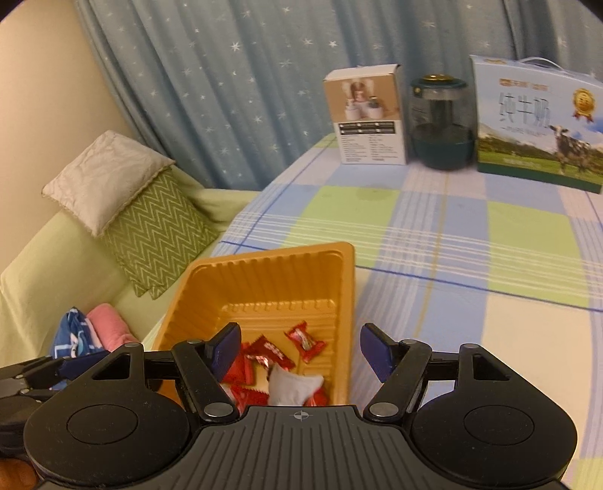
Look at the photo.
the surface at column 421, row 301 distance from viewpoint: 0.293 m
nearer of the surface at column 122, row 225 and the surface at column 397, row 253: the surface at column 397, row 253
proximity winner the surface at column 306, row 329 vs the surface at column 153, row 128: the surface at column 306, row 329
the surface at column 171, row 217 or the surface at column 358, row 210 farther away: the surface at column 171, row 217
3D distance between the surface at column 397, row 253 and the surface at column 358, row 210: 0.114 m
